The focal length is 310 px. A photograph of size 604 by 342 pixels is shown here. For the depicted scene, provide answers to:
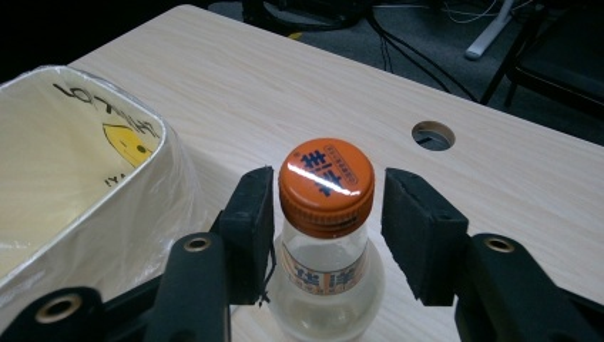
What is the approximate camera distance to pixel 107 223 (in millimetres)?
167

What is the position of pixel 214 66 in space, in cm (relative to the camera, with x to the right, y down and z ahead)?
(-13.4, -16.1, 47.7)

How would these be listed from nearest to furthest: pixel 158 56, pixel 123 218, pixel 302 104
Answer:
1. pixel 123 218
2. pixel 302 104
3. pixel 158 56

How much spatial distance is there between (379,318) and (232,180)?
20.0cm

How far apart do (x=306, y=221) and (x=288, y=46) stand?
46.6cm

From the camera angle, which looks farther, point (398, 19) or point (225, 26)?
point (398, 19)

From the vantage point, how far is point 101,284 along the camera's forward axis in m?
0.18

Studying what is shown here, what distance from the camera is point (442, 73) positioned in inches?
55.44

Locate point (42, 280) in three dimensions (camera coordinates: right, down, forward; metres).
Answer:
(-0.126, 0.053, 0.149)

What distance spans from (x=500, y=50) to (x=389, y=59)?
0.54 meters

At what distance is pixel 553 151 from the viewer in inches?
13.59

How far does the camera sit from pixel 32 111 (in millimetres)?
246

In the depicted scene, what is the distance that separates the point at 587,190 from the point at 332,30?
1.57 metres

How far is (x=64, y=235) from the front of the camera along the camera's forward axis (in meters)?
0.15

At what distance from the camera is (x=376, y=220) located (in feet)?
1.00

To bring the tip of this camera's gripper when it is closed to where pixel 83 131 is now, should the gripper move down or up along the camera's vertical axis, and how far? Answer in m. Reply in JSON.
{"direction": "up", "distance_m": 0.042}

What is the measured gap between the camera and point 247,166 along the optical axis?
355 mm

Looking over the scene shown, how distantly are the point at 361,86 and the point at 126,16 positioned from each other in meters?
1.11

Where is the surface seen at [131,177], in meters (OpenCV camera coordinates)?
(-0.093, 0.004, 0.169)

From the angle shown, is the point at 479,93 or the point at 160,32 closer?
the point at 160,32

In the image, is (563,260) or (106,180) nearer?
(563,260)

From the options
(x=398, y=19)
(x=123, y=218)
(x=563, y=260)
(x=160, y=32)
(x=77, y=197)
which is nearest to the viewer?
(x=123, y=218)

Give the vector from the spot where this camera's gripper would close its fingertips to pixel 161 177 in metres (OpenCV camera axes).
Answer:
(-0.094, -0.002, 0.075)

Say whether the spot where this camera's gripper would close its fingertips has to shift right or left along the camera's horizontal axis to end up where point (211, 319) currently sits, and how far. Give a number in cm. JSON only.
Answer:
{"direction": "left", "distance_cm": 2.3}

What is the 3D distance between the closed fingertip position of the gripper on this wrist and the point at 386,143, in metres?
0.27

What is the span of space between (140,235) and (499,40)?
1866mm

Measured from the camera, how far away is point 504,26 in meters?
1.55
